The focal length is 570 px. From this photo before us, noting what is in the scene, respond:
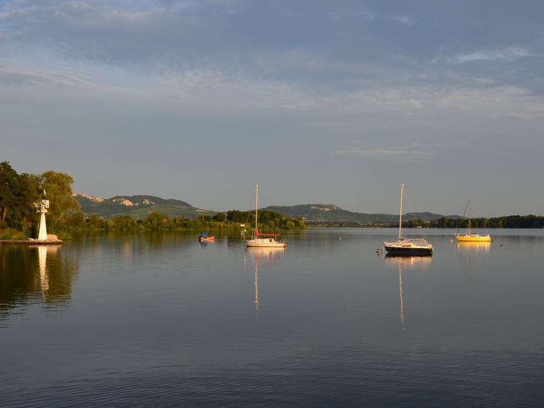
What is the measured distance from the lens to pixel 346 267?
68955 mm

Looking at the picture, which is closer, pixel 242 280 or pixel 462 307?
pixel 462 307

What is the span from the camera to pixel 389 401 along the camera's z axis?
17.4m

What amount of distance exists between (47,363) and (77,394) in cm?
453

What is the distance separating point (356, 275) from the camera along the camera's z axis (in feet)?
194

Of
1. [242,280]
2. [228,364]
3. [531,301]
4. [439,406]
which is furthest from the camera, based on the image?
[242,280]

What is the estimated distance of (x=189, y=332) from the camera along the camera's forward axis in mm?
27909

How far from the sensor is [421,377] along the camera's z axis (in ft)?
65.0

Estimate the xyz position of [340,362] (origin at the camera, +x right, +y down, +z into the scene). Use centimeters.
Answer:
(262, 610, 2194)

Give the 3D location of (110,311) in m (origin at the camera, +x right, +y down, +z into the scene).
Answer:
(-9.67, 6.45, 34.64)

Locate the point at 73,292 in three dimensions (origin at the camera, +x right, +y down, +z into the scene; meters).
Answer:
(-14.80, 6.62, 43.37)

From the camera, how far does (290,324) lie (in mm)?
30447

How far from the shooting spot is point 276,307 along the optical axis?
36.8 meters

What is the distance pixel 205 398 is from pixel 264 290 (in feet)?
91.9

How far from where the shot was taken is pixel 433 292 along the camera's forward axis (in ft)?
148

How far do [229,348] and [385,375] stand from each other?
23.6 ft

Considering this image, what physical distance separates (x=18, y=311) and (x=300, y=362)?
19797mm

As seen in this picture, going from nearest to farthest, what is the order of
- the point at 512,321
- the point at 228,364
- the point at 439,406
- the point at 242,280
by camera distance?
1. the point at 439,406
2. the point at 228,364
3. the point at 512,321
4. the point at 242,280

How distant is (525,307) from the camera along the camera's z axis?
36.9 metres

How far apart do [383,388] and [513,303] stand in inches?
932

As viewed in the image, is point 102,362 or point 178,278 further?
point 178,278

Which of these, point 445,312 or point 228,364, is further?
point 445,312

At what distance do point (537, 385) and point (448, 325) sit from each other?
1142 centimetres
